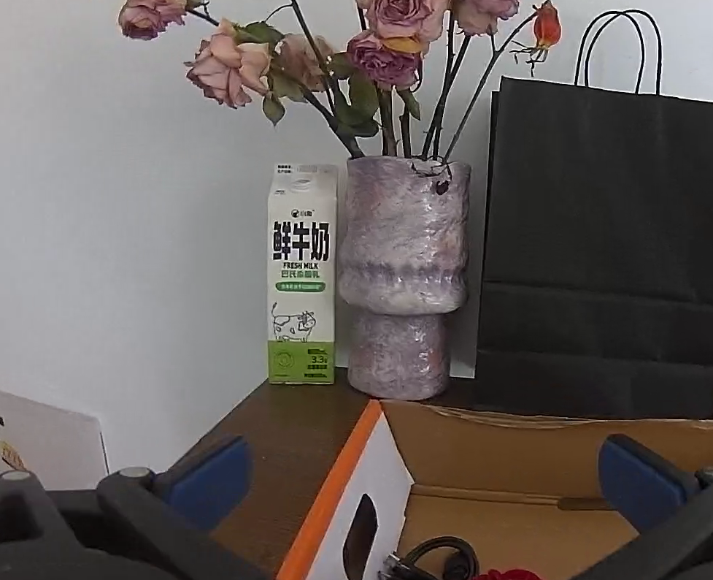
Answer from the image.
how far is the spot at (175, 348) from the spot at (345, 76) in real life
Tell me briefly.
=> Approximately 442 millimeters.
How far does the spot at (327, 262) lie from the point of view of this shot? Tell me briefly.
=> That's 562 millimeters.
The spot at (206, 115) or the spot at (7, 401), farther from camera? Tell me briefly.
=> The more distant is the spot at (7, 401).
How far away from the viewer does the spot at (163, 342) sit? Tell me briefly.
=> It's about 737 millimeters away.
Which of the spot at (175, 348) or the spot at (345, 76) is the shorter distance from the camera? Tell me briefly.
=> The spot at (345, 76) is the nearer one.
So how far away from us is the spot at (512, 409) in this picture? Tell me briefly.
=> Maybe 513 millimeters.
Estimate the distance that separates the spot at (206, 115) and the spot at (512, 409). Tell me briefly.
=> It's about 514 millimeters.
